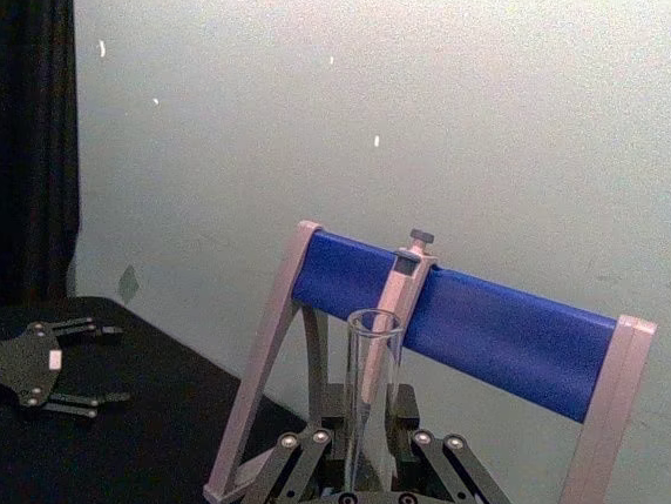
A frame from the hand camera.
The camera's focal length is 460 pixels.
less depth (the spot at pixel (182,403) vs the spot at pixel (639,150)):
The spot at pixel (639,150).
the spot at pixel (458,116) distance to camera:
17.5 inches.
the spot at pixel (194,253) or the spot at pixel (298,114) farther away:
The spot at pixel (194,253).
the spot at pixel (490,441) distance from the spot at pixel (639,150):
11.7 inches.
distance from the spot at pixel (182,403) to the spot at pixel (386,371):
20.6 inches.
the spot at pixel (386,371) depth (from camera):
5.4 inches.
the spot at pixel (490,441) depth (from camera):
17.8 inches.
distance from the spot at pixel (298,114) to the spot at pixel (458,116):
8.3 inches.
